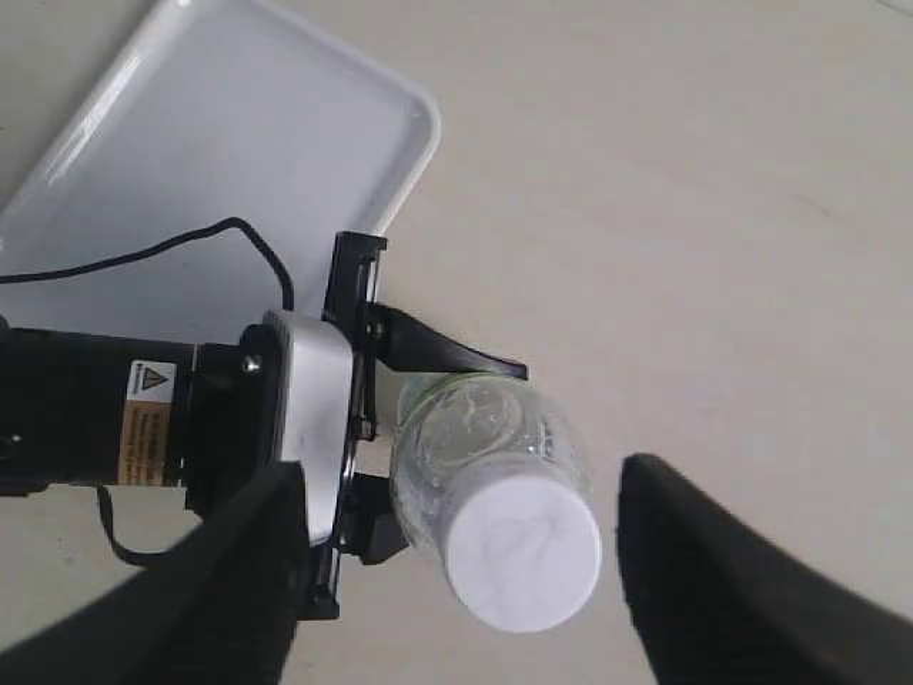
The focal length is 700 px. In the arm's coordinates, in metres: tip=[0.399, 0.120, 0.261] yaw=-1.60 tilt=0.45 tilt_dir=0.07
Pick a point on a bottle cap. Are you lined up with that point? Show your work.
Bottle cap: pixel (521, 545)
Going straight down, the gripper lands at: (466, 465)
Error right in the picture ≈ 0.015 m
Error up in the picture ≈ -0.018 m
Picture right, in the arm's axes = (cos(yaw), sin(yaw)) = (cos(-1.60), sin(-1.60)) = (-0.029, -1.000)
Picture up, in the arm's axes = (-sin(yaw), cos(yaw)) = (1.000, -0.029)
Move = error right × picture right + error up × picture up = 0.015 × (-0.029, -1.000) + (-0.018) × (1.000, -0.029) = (-0.018, -0.014) m
New position = tip + move = (0.399, 0.120) + (-0.018, -0.014) = (0.381, 0.106) m
Distance to move = √((-0.018)² + (-0.014)²) = 0.023 m
Lined up (within 0.02 m)? 0.023 ≥ 0.02, so no
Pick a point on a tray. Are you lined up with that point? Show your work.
Tray: pixel (230, 110)
Going straight down, the gripper lands at: (466, 465)
Error right in the picture ≈ -0.144 m
Error up in the picture ≈ 0.178 m
Picture right, in the arm's axes = (cos(yaw), sin(yaw)) = (cos(-1.60), sin(-1.60)) = (-0.029, -1.000)
Picture up, in the arm's axes = (-sin(yaw), cos(yaw)) = (1.000, -0.029)
Move = error right × picture right + error up × picture up = -0.144 × (-0.029, -1.000) + 0.178 × (1.000, -0.029) = (0.182, 0.139) m
New position = tip + move = (0.399, 0.120) + (0.182, 0.139) = (0.581, 0.259) m
Distance to move = √(0.182² + 0.139²) = 0.229 m
Lined up (within 0.02 m)? 0.229 ≥ 0.02, so no
